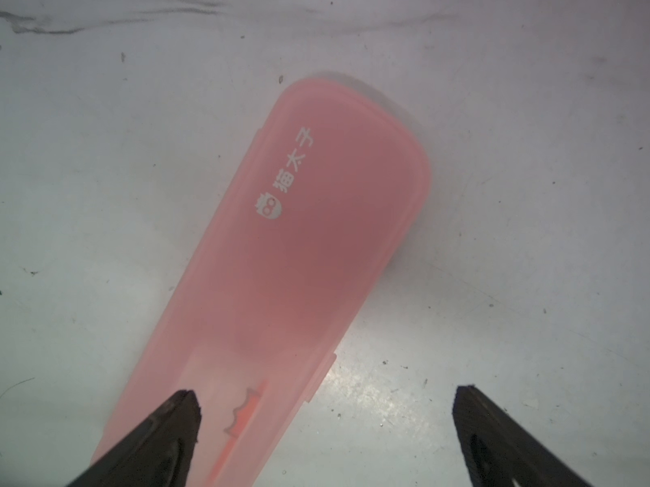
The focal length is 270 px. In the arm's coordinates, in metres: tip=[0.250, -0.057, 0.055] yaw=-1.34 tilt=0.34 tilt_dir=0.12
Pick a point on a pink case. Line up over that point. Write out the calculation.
Pink case: pixel (319, 207)
Going straight down, the gripper lands at: (312, 342)
Offset right in the picture ≈ 0.003 m
Offset up in the picture ≈ 0.063 m
Picture right, in the arm's axes = (cos(yaw), sin(yaw)) = (cos(-1.34), sin(-1.34)) = (0.229, -0.973)
Picture up, in the arm's axes = (-sin(yaw), cos(yaw)) = (0.973, 0.229)
Move = offset right × picture right + offset up × picture up = 0.003 × (0.229, -0.973) + 0.063 × (0.973, 0.229) = (0.062, 0.012) m
Target = tip + move = (0.250, -0.057) + (0.062, 0.012) = (0.312, -0.045) m
Distance to move = √(0.062² + 0.012²) = 0.063 m
Lined up before moving (within 0.02 m)? 0.063 ≥ 0.02, so no
